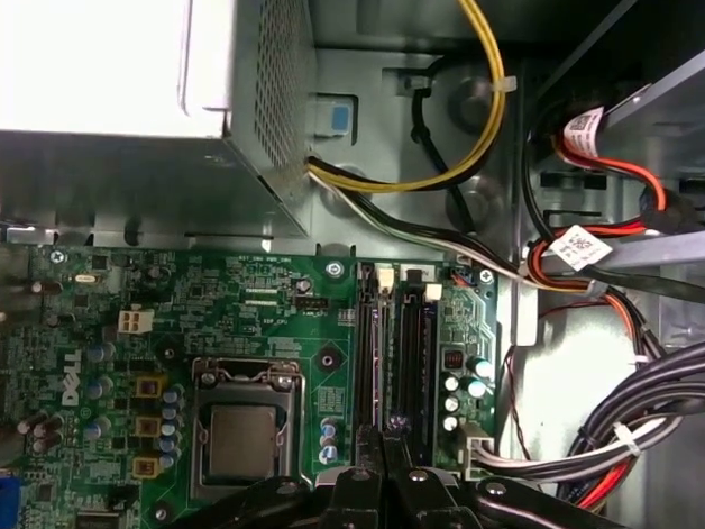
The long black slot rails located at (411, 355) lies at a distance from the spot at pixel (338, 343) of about 35 millimeters.
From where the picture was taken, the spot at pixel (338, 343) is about 212 millimeters away.
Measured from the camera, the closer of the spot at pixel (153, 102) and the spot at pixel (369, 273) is the spot at pixel (153, 102).
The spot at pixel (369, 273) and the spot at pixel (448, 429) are 79 millimeters apart.
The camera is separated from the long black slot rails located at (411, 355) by 205 millimeters.
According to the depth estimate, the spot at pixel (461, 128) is 229 millimeters from the camera.
